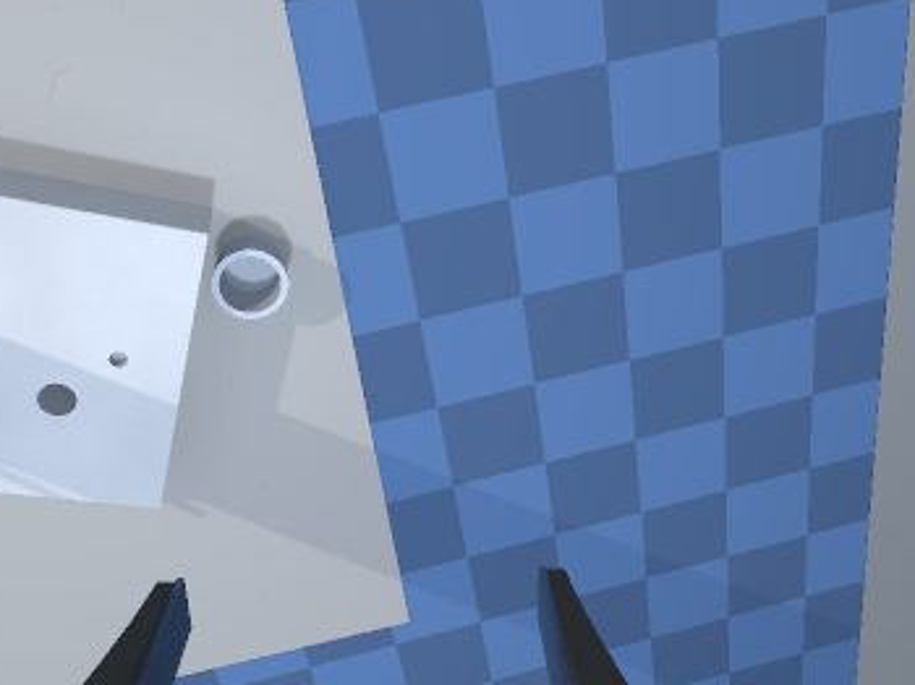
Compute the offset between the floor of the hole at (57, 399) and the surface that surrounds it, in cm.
about 2.4 cm
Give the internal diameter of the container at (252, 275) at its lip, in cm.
about 2.8 cm
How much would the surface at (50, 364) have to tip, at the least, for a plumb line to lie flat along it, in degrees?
about 90 degrees
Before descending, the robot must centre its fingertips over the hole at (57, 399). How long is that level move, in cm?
about 15.5 cm
